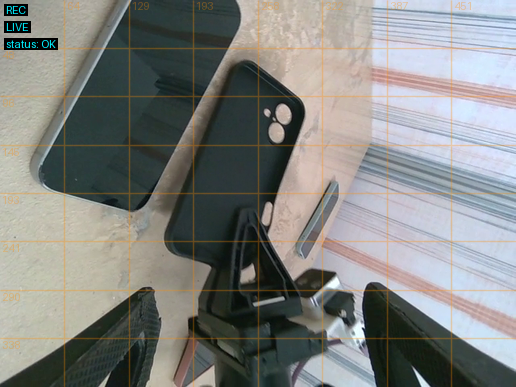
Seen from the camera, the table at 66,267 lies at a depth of 6.8 in.
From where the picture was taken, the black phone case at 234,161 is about 9.3 in away.
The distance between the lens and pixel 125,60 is 6.0 in.
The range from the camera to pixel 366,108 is 24.1 in.
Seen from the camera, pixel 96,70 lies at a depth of 5.6 in.
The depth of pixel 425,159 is 29.3 in.
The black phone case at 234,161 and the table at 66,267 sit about 5.0 in from each other.
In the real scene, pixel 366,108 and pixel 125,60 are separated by 21.5 in, point to point.
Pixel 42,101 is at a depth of 5.3 in.
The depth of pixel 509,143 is 22.1 in.
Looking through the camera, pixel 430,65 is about 19.3 in away.
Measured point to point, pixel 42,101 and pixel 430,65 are 21.2 in apart.
